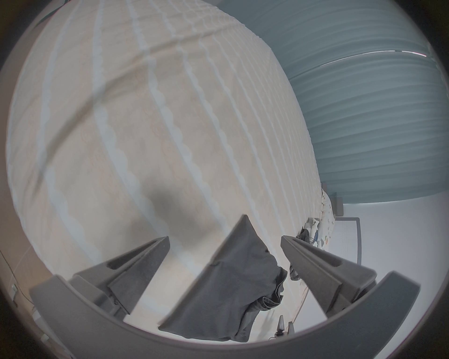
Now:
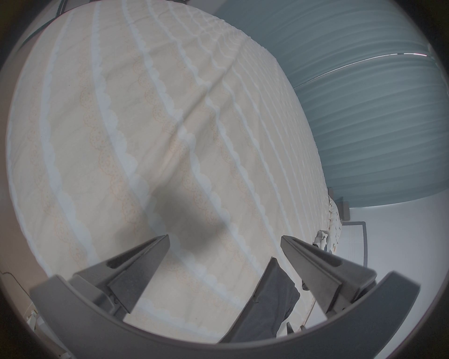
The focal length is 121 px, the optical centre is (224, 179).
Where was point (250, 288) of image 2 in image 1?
[209, 247]
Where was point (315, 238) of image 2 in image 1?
[305, 223]
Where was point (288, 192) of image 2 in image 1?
[269, 151]
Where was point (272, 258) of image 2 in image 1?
[245, 217]
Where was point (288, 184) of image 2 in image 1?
[270, 143]
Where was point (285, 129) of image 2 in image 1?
[271, 97]
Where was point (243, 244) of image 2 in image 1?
[198, 175]
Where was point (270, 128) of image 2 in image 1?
[250, 86]
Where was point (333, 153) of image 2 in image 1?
[328, 145]
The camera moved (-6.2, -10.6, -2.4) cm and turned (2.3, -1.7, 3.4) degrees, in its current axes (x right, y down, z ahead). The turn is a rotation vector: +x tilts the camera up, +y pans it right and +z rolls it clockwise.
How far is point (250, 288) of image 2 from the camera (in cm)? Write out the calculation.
Same point in image 1: (209, 247)
Lens distortion: too large to triangulate
Depth ≈ 18.5 cm
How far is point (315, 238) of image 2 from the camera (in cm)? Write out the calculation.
Same point in image 1: (305, 223)
Lens distortion: too large to triangulate
Depth ≈ 53.0 cm
